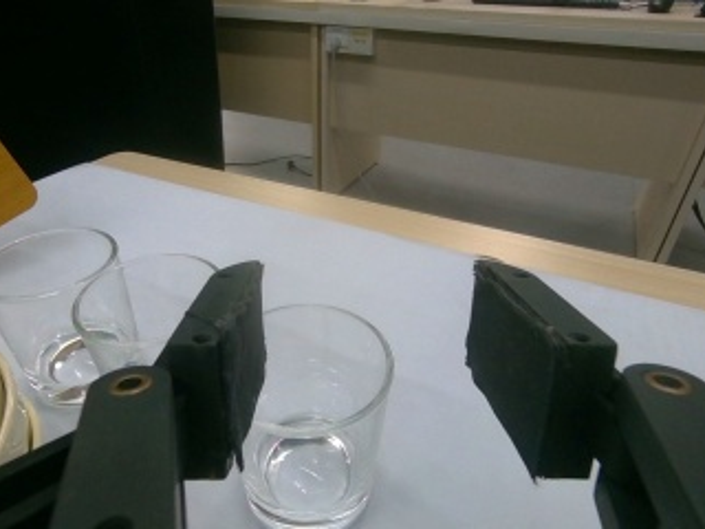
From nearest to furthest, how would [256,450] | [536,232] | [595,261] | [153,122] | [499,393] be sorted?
[499,393]
[256,450]
[595,261]
[153,122]
[536,232]

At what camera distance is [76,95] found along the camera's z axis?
1.128 metres

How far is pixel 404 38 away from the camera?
5.055 ft

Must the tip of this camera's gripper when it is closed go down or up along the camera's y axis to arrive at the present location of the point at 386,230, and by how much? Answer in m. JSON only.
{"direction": "up", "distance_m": 0.042}

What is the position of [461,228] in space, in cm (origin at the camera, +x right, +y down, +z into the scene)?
(11.4, -3.8, 51.5)

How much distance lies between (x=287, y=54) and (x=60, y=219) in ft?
4.822

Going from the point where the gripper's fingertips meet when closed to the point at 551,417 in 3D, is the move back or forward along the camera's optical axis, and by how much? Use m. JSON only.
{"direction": "back", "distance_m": 0.037}

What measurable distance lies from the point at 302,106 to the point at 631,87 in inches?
42.38

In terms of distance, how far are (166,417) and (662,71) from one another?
1616mm

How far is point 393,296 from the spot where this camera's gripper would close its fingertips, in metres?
0.266

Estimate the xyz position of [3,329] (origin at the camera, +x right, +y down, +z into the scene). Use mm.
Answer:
(-184, 34, 240)

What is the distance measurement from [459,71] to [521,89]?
0.196m

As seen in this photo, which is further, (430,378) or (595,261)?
(595,261)

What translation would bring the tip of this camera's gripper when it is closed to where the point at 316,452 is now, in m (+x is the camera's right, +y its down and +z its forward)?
(-0.016, 0.063, 0.063)

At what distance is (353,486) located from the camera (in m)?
0.202

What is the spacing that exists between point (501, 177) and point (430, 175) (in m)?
0.332

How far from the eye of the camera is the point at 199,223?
46.6cm

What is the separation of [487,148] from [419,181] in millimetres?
630

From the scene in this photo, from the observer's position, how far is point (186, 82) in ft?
4.598

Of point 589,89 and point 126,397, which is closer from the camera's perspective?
point 126,397

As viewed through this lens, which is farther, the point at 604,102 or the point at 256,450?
the point at 604,102

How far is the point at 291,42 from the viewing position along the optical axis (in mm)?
1713

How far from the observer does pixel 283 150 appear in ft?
8.284

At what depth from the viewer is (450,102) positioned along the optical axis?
1591 millimetres

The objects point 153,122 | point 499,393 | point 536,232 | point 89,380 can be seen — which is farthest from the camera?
point 536,232

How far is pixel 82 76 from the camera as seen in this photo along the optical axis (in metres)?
1.133

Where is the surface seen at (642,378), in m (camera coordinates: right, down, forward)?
(0.040, 0.016, 0.069)
